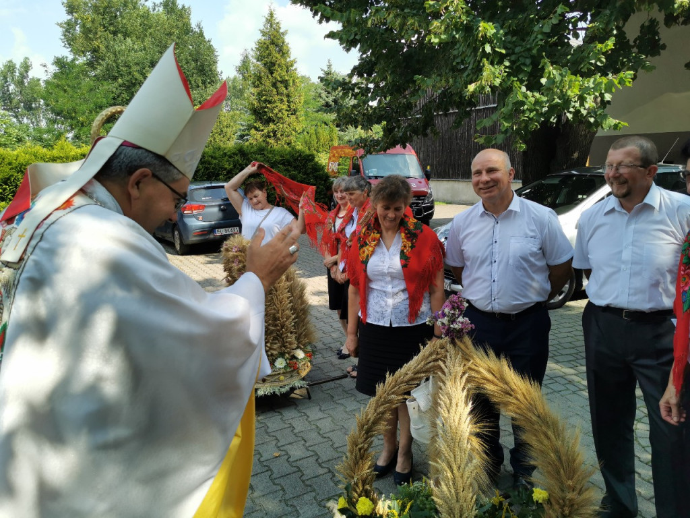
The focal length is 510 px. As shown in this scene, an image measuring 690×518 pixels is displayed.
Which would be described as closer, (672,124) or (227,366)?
(227,366)

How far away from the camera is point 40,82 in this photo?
44.8 meters

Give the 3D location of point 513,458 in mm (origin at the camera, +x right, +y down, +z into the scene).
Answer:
(1016, 1204, 3066)

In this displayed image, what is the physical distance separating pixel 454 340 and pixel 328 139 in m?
33.9

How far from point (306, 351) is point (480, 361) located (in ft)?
9.59

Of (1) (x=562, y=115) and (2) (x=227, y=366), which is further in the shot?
(1) (x=562, y=115)

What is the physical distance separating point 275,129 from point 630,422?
3455 centimetres

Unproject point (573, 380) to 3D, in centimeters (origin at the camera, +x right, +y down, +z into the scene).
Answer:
(218, 117, 486)

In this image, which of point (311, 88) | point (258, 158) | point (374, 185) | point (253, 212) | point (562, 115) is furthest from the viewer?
point (311, 88)

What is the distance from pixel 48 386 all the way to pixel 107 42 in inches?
1901

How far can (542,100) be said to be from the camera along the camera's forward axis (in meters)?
5.92

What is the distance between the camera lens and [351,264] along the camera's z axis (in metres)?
3.44

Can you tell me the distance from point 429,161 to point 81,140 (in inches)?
678

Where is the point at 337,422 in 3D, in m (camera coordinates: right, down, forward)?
(-0.06, 1.33, 4.13)

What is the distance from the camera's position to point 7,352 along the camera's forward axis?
129 cm

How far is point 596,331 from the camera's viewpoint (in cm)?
268

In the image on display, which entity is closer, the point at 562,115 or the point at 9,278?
the point at 9,278

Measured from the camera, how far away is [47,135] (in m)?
27.4

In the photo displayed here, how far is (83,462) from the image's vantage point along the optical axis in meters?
1.28

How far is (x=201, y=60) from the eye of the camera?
46719 millimetres

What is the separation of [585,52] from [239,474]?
6247 millimetres

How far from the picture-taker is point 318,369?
5.29m

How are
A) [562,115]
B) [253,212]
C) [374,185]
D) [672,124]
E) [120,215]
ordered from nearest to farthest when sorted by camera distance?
[120,215]
[374,185]
[253,212]
[562,115]
[672,124]
